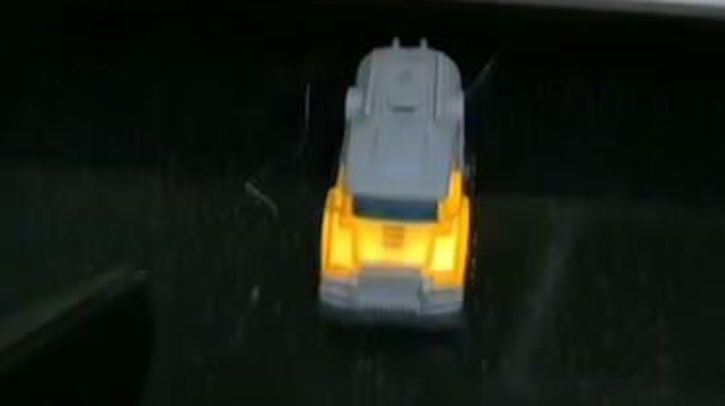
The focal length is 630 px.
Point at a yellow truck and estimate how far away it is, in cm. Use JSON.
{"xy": [399, 203], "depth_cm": 23.2}
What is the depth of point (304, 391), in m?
0.238
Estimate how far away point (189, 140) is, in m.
0.325
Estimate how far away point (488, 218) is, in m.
0.299
